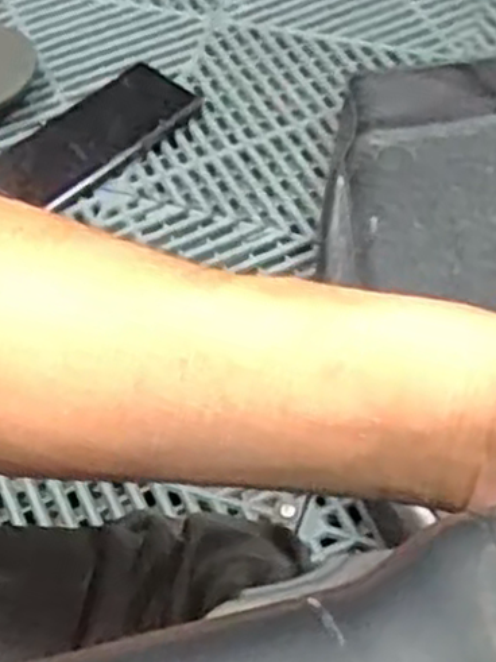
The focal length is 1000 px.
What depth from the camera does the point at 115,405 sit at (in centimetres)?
27.7

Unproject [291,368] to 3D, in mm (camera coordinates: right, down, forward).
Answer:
(11, 10, 260)

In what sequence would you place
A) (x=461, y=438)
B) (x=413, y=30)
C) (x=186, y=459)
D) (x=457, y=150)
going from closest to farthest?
(x=461, y=438), (x=186, y=459), (x=457, y=150), (x=413, y=30)

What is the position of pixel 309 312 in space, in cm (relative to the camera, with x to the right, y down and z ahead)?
(1.6, -0.5, 26.3)

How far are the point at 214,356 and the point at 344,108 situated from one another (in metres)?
0.473

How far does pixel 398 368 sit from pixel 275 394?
3.4 centimetres

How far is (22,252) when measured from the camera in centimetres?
29.7

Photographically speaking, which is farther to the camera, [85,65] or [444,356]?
[85,65]

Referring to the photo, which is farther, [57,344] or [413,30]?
[413,30]

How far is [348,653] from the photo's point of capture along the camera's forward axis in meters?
0.178

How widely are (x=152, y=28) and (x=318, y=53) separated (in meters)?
0.133

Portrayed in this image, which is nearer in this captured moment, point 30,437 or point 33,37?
point 30,437

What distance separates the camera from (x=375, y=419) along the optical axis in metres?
0.248

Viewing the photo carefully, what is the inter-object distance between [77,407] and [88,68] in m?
0.552

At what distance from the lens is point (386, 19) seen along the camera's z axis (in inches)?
31.10

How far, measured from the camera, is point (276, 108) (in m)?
0.752

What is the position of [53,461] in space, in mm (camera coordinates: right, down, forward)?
(-58, 39, 296)

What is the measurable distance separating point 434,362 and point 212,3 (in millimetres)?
653

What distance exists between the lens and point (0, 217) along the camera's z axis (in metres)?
0.310

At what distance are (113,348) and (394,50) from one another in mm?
560

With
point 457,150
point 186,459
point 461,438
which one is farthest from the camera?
point 457,150

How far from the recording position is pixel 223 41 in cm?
79.6

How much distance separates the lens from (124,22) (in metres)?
0.818
